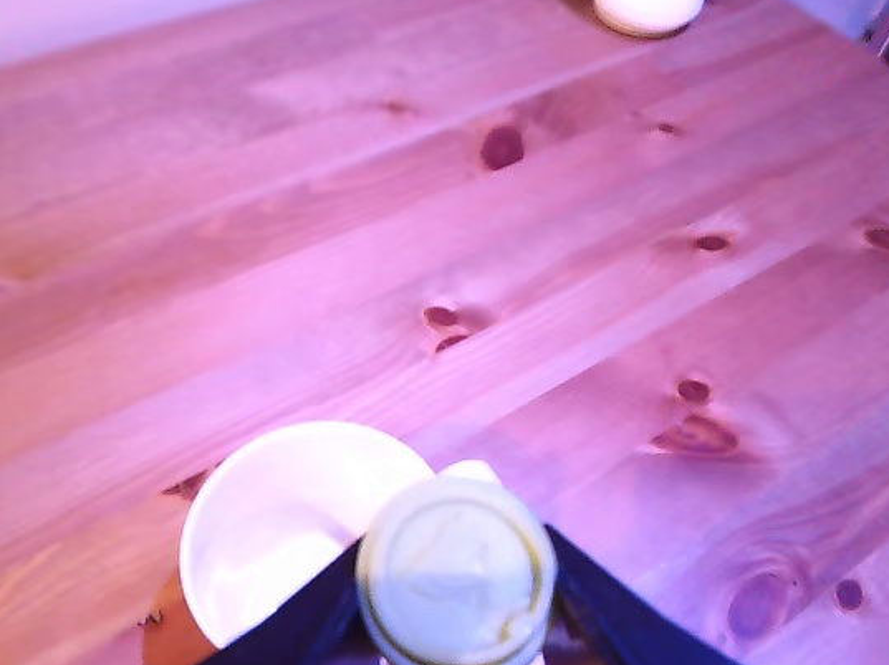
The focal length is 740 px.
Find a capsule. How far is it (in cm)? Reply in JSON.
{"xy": [456, 581], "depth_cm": 10.4}
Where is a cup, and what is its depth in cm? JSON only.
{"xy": [290, 518], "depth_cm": 28.6}
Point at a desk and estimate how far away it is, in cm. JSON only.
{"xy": [588, 278], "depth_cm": 40.3}
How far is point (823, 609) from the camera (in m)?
0.31
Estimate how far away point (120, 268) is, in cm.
38.4
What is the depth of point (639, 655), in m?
0.08
